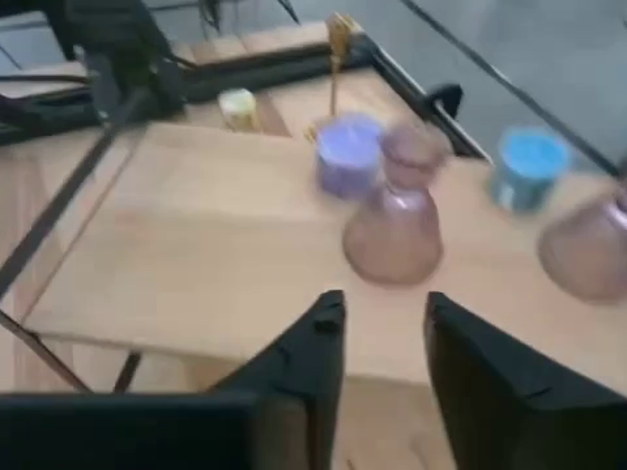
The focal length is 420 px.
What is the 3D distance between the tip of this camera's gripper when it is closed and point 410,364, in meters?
0.140

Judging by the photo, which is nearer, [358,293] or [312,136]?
[358,293]

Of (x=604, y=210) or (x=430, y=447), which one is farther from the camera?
(x=430, y=447)

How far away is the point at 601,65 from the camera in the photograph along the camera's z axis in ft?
7.836

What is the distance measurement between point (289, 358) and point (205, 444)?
0.033 metres

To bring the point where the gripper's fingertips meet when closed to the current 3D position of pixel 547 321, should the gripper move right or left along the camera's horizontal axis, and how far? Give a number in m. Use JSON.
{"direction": "right", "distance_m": 0.124}

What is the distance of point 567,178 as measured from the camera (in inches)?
13.05

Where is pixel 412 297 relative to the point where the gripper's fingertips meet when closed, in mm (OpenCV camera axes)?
(44, 20, 157)

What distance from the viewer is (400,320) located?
0.823 feet

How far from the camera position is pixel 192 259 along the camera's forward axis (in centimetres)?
28.4

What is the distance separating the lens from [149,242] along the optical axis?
292 mm

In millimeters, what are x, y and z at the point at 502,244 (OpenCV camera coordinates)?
(135, 7, 291)

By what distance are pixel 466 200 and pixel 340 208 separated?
97 mm

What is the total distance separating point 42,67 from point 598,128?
229.3cm

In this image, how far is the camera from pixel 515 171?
29.1 centimetres

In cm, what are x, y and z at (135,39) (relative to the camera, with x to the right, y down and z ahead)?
(-22.6, -24.9, 55.6)

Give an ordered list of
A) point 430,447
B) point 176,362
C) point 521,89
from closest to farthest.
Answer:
1. point 430,447
2. point 176,362
3. point 521,89

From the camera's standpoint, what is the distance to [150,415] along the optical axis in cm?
3.6

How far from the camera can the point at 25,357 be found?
398 mm

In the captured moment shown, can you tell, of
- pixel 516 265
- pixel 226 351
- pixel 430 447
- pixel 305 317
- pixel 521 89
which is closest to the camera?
pixel 305 317

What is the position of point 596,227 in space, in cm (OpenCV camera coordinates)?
(17.5, -0.4, 24.7)

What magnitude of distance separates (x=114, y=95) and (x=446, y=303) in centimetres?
60.2

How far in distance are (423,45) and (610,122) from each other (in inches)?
43.86

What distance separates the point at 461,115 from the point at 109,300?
2086 millimetres

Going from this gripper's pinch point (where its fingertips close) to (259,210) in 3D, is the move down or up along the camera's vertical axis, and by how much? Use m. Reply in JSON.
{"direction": "up", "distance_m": 0.037}

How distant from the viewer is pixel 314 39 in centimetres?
74.6

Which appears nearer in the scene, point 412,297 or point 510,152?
point 412,297
